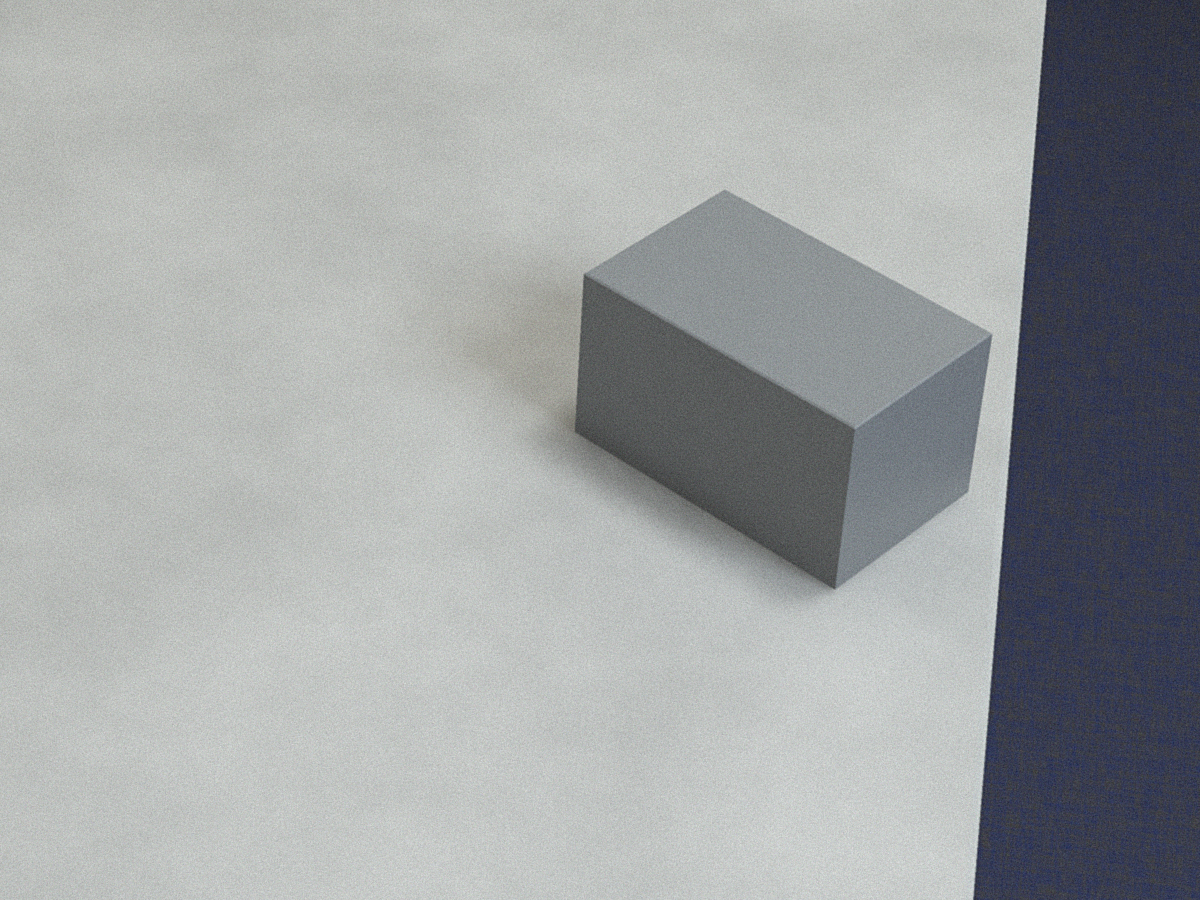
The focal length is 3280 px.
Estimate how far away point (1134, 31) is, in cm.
252.8
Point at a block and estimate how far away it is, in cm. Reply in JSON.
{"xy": [780, 385], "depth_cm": 76.4}
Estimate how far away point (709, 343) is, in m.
0.78
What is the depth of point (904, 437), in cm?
77.4
